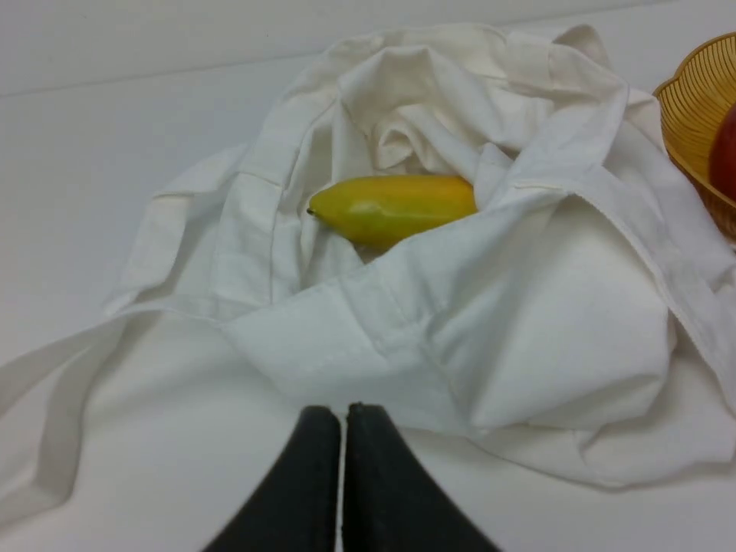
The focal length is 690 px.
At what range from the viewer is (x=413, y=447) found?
27.5 cm

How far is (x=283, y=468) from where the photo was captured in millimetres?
92

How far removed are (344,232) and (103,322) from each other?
12.0cm

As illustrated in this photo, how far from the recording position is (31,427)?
0.939ft

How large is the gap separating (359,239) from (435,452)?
114 millimetres

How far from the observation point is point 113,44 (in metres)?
0.535

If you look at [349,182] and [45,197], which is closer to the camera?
[349,182]

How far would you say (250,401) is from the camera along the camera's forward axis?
11.73 inches

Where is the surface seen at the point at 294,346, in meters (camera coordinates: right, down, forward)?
(-0.025, 0.024, 0.234)

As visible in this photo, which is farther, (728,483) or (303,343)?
(728,483)

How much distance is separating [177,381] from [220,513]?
2.83 inches

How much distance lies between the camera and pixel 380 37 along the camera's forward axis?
1.170ft

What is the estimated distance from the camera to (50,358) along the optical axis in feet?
0.888

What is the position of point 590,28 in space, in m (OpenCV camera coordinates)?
(0.108, -0.120, 0.346)

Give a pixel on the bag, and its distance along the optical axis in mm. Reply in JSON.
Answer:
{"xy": [524, 336], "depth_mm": 248}

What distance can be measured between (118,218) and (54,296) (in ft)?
0.225

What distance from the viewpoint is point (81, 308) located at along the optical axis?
35.0 cm

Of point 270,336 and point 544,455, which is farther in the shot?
point 544,455
